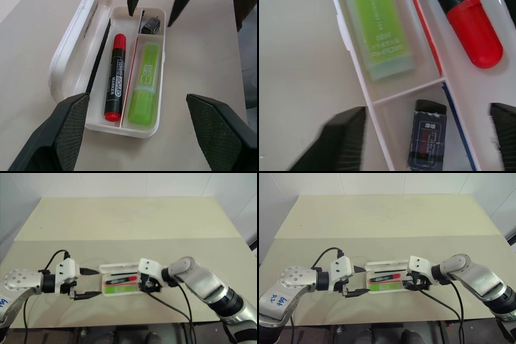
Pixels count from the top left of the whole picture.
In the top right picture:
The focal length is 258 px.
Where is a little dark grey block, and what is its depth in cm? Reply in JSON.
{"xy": [426, 145], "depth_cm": 12.7}
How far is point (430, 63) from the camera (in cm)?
13.7
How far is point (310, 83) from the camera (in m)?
0.136
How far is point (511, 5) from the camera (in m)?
0.141
